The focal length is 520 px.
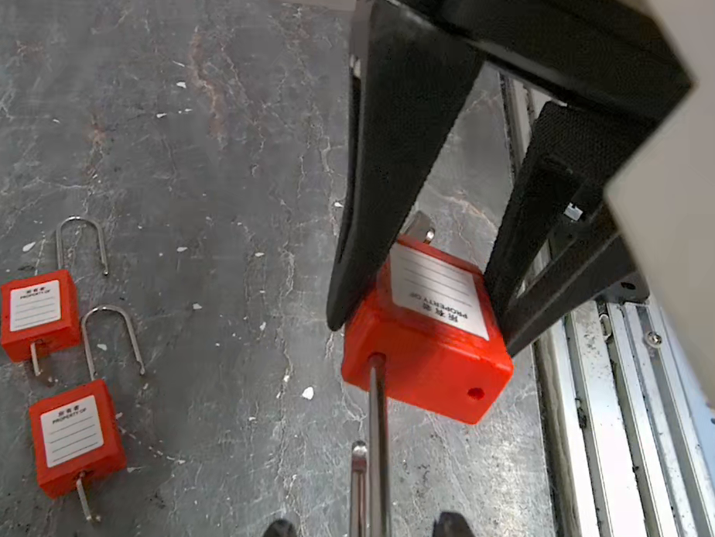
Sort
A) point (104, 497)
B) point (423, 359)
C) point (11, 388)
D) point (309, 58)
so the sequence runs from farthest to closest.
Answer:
point (309, 58), point (11, 388), point (104, 497), point (423, 359)

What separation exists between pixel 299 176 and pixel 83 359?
0.210 m

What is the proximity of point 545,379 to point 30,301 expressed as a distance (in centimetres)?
33.9

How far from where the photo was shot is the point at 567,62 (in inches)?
3.61

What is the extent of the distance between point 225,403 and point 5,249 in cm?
19.8

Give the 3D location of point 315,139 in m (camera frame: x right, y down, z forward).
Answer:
(-0.038, -0.111, 0.475)

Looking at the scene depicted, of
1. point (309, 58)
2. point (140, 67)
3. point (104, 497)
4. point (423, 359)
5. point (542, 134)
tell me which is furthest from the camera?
point (309, 58)

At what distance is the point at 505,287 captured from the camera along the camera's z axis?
15.0cm

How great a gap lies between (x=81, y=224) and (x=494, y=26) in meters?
0.381

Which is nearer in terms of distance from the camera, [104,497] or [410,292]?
[410,292]

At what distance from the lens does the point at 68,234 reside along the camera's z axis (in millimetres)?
385

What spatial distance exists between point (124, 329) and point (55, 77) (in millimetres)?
284

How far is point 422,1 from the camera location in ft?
0.314

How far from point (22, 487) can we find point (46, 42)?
16.63 inches

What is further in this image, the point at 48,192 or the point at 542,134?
the point at 48,192

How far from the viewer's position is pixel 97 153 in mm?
439

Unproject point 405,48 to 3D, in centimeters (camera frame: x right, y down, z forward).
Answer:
(0.9, -3.7, 9.2)

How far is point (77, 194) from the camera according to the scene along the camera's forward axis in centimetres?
40.9

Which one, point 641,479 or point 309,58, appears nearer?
point 641,479

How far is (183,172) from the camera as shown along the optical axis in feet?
1.430

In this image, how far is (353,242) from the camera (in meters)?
0.119

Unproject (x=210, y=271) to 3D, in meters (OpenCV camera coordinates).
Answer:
(-0.105, 0.001, 0.379)

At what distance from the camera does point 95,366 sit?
0.328 m
